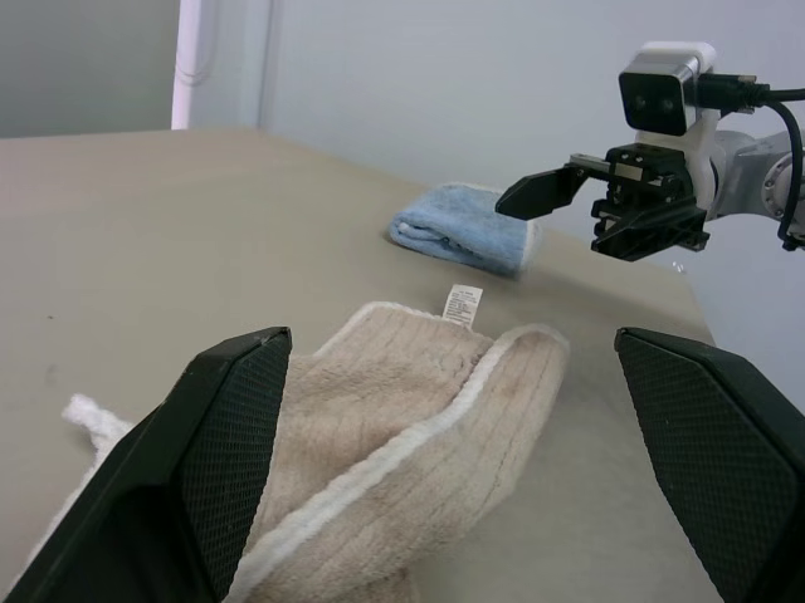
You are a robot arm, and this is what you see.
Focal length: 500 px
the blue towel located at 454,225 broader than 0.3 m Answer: nope
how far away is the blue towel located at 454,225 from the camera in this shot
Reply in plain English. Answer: 0.51 m, roughly.
